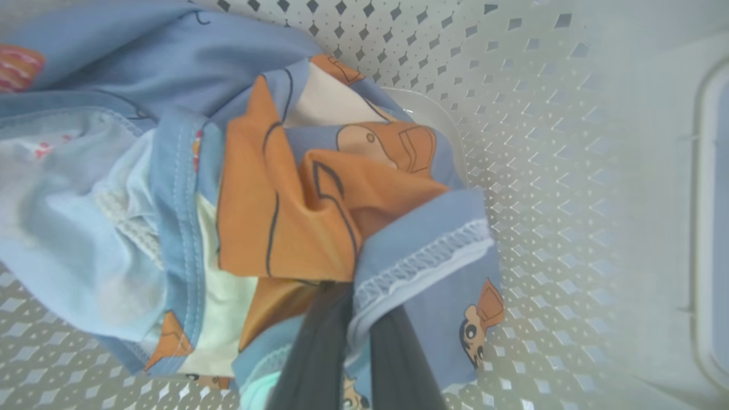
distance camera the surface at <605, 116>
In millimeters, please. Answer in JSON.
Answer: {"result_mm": 202}
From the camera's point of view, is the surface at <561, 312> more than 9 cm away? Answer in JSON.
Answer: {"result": true}
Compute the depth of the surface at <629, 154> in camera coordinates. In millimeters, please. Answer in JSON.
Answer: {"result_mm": 206}
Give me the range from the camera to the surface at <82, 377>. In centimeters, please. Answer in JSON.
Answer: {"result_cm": 14.4}
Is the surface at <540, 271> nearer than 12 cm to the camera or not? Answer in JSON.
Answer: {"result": false}
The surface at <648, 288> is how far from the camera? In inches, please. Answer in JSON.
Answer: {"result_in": 8.3}
